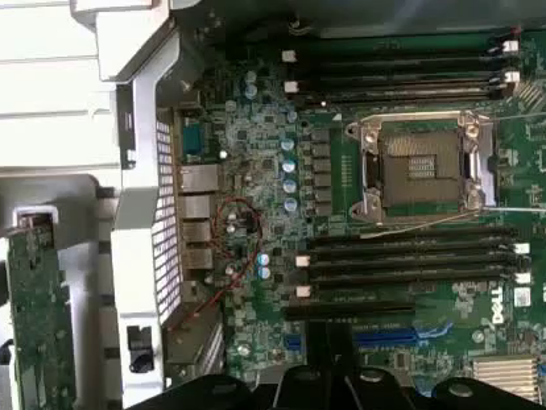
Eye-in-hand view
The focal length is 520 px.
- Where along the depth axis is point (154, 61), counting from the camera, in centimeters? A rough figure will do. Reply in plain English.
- Point (154, 61) has a depth from the camera of 22 centimeters.
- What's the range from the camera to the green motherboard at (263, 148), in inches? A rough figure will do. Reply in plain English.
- From where the picture was taken, the green motherboard at (263, 148) is about 14 inches away.
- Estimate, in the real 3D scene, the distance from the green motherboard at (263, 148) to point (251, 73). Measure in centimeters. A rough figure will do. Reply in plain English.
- Measured point to point, the green motherboard at (263, 148) and point (251, 73) are 5 centimeters apart.
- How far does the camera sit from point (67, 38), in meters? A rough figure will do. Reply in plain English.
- Along the camera's viewing axis, point (67, 38) is 0.38 meters out.
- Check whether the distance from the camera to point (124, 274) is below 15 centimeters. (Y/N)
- N
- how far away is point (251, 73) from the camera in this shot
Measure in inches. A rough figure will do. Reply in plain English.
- Measured from the camera, point (251, 73) is 14 inches away.
